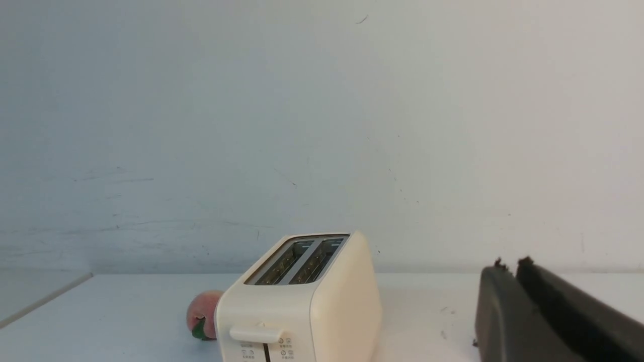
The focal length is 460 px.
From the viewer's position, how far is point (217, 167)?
0.909 meters

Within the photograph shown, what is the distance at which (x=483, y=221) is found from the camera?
0.782m

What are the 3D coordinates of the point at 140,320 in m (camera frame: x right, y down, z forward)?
(-0.363, 0.247, 0.868)

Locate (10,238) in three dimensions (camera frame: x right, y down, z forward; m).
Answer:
(-0.816, 0.125, 1.163)

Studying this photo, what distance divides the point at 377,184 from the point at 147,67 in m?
0.493

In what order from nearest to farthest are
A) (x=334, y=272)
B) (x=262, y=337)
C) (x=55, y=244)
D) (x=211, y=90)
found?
(x=262, y=337) < (x=334, y=272) < (x=211, y=90) < (x=55, y=244)

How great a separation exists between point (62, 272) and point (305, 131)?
2.534ft

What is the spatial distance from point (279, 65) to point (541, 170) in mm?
468

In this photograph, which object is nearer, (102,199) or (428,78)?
(428,78)

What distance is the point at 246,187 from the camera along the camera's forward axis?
0.906 meters

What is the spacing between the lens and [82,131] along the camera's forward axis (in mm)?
977

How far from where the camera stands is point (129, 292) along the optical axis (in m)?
1.007

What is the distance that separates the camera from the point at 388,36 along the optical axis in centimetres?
72.6

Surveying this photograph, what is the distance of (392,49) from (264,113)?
259 mm

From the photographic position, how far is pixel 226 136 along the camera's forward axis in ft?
2.884

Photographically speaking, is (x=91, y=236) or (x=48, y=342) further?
(x=91, y=236)

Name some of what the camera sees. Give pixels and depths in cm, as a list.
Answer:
- bread machine (322,302): 46.1 cm

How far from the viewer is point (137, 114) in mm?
922
